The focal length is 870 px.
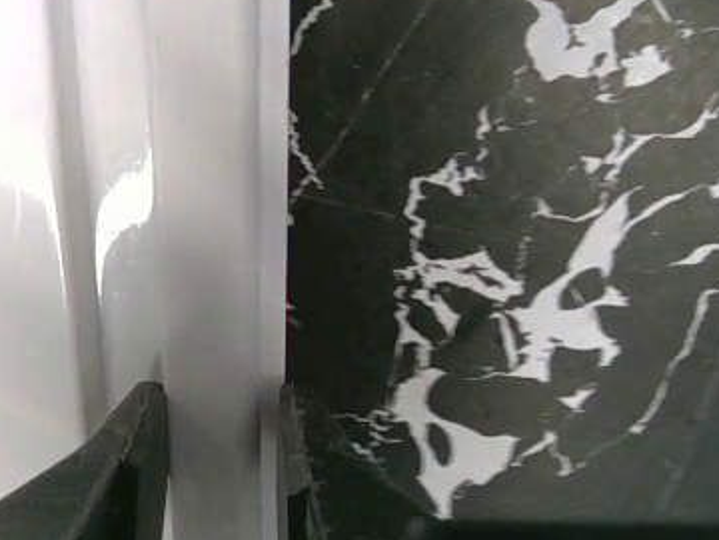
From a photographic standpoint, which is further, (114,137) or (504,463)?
(504,463)

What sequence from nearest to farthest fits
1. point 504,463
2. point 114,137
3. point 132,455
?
point 132,455 → point 114,137 → point 504,463

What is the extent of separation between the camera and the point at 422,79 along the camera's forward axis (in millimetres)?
162

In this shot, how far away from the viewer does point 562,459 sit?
180mm

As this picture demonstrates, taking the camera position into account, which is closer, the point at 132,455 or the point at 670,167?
the point at 132,455

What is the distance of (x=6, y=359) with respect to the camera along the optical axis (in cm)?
17.1

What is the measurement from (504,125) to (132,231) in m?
0.07

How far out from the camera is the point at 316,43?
162 millimetres

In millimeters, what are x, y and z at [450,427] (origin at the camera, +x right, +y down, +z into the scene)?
(18, 32, 181)

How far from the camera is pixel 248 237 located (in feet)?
0.54

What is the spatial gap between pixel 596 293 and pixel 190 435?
3.26 inches

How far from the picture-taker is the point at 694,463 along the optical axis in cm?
17.8

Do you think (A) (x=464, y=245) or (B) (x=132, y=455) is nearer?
(B) (x=132, y=455)

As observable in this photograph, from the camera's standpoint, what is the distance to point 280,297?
16.8 cm

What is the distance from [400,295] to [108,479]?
0.293 ft

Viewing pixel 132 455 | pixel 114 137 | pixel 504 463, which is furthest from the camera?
pixel 504 463

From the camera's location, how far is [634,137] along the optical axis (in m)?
0.16

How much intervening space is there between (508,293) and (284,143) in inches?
2.05

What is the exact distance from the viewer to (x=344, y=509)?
8.8 cm

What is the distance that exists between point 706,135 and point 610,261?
0.03 metres

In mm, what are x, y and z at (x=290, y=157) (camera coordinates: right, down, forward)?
(-14, -22, 168)

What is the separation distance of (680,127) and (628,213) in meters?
0.02

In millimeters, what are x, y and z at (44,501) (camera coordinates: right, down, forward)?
(-33, 24, 88)
